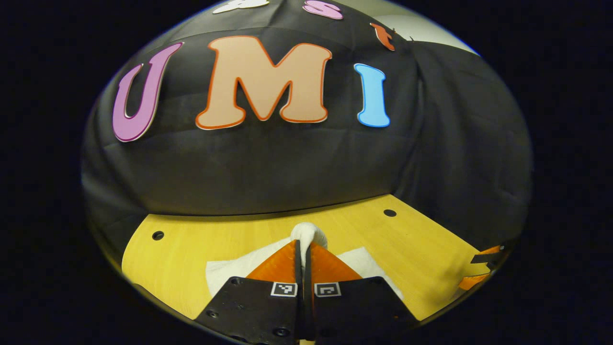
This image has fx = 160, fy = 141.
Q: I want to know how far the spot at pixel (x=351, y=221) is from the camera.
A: Roughly 45.3 cm from the viewpoint.
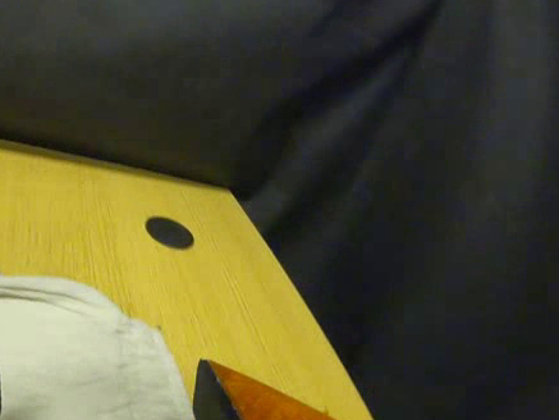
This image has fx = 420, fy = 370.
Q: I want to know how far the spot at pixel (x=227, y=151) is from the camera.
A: Roughly 57.1 cm from the viewpoint.
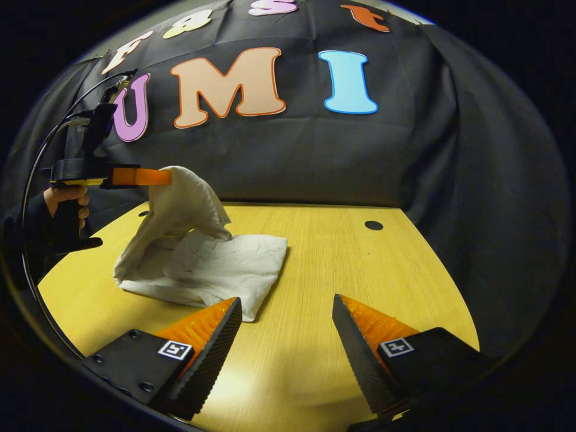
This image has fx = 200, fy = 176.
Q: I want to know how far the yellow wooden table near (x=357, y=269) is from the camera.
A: Roughly 36.6 cm from the viewpoint.
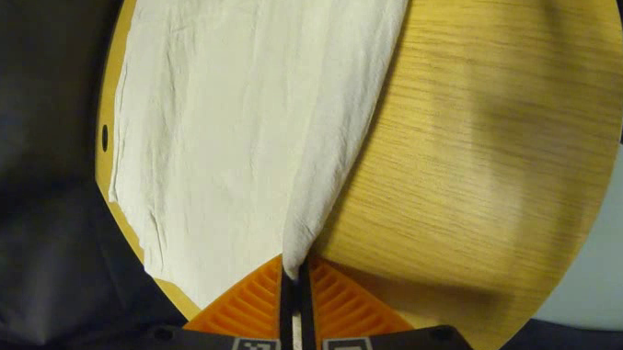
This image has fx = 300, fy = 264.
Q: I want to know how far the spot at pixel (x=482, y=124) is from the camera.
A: Roughly 8.6 cm from the viewpoint.
